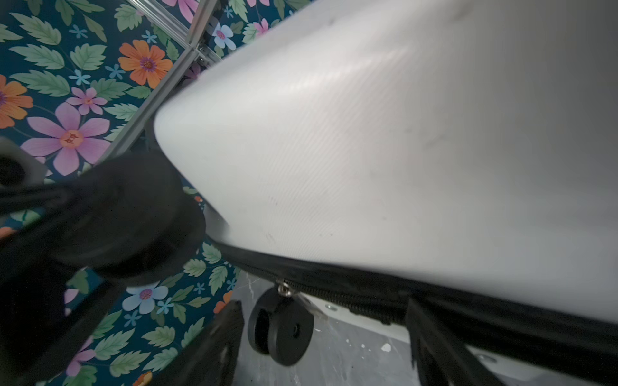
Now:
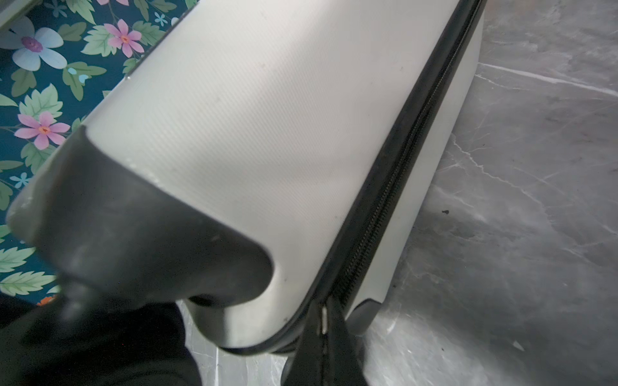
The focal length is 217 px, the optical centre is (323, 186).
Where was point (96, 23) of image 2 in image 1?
hidden
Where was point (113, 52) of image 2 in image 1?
hidden
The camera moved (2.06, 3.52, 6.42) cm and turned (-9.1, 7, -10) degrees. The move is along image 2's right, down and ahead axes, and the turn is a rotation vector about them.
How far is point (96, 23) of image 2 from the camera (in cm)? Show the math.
In image 1: hidden, so can't triangulate
Estimated depth: about 46.8 cm
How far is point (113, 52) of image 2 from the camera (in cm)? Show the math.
In image 1: hidden, so can't triangulate
Estimated depth: about 49.5 cm
